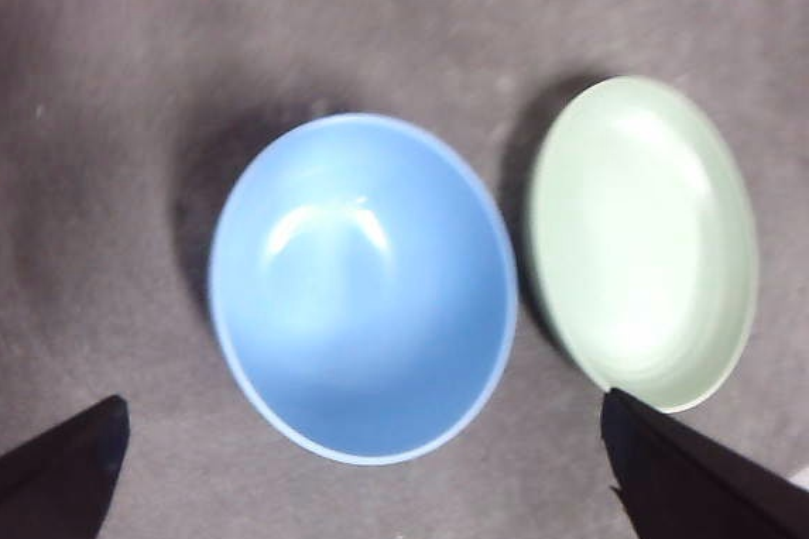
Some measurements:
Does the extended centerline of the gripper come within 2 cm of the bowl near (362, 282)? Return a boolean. False
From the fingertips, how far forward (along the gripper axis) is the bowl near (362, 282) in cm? Around 17.3 cm
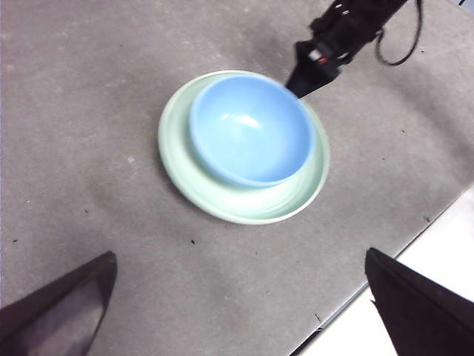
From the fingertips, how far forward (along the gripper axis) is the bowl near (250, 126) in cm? Around 34.1 cm
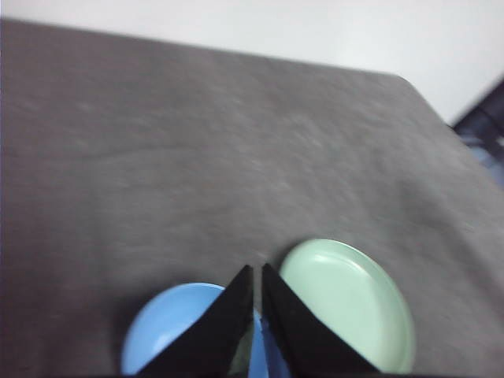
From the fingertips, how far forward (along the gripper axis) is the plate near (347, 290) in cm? Around 31.7 cm
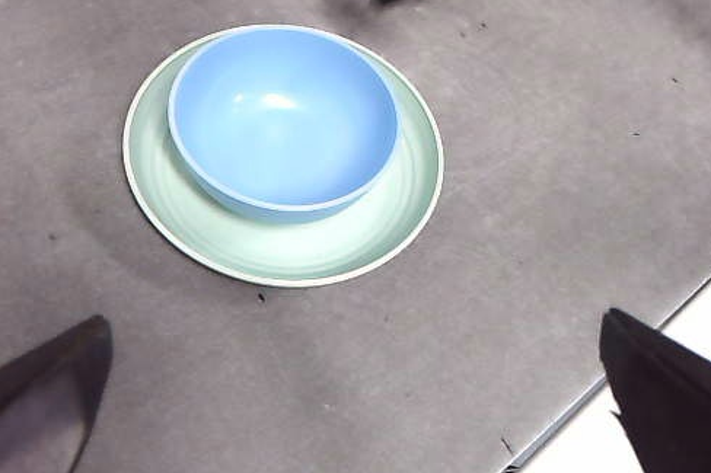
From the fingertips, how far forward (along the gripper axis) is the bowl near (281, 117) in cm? Around 32.5 cm
